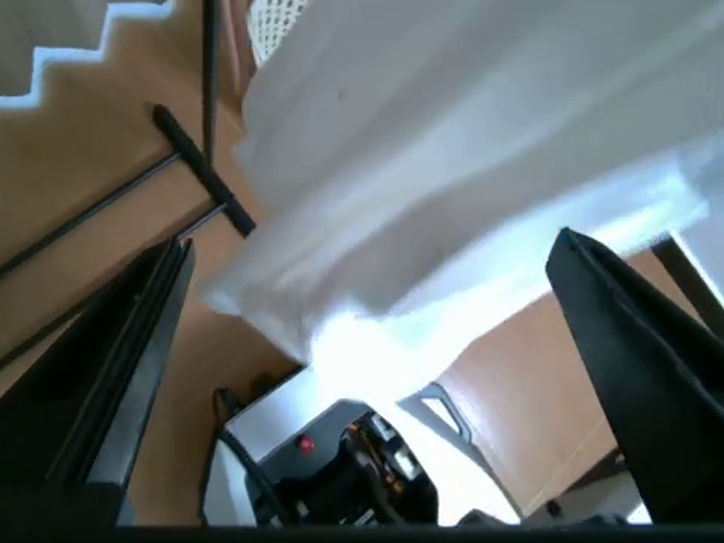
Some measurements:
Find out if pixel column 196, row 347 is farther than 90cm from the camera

Yes.

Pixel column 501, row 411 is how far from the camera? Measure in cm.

Approx. 140.5cm.

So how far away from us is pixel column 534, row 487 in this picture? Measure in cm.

Approx. 141.6cm.

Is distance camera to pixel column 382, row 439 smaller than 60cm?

No.

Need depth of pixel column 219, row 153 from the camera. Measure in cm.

Approx. 121.0cm.

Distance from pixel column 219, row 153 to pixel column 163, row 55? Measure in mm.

Approx. 283mm.

